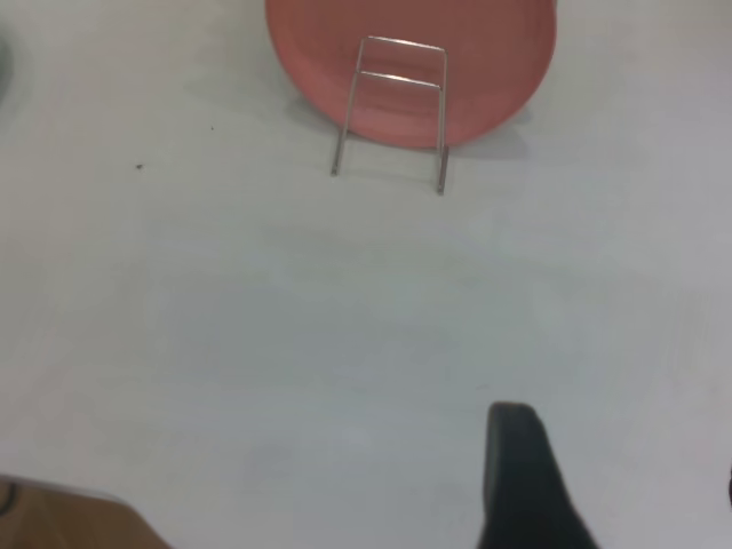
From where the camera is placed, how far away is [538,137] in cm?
57.8

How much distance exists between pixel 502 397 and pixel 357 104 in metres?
0.253

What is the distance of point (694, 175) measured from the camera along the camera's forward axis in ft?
1.852

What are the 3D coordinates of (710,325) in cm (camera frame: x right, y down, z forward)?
(24.7, 3.2, 49.4)

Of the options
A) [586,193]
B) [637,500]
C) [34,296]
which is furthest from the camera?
[586,193]

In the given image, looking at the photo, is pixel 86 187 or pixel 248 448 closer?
pixel 248 448

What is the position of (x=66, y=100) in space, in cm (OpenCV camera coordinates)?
(-24.0, -14.8, 57.5)

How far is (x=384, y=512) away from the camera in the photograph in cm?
41.8

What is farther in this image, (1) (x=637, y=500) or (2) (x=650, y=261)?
(2) (x=650, y=261)

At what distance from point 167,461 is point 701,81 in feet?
1.780

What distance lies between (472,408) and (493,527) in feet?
1.231

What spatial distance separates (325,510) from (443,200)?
24.9cm

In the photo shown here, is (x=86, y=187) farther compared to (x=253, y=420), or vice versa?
(x=86, y=187)

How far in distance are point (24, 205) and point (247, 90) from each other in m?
0.198

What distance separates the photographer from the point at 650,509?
0.426 m

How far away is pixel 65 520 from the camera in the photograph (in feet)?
1.338

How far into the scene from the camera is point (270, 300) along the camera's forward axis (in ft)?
1.600

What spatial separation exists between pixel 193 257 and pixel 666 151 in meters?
0.389

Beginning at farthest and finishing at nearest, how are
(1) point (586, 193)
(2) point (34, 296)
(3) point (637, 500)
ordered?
(1) point (586, 193), (2) point (34, 296), (3) point (637, 500)

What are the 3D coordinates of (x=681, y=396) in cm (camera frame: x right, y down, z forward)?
(21.3, 7.7, 46.5)

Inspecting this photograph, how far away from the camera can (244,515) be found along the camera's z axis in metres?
0.414

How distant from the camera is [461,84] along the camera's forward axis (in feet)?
1.711

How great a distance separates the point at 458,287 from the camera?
50.0 centimetres
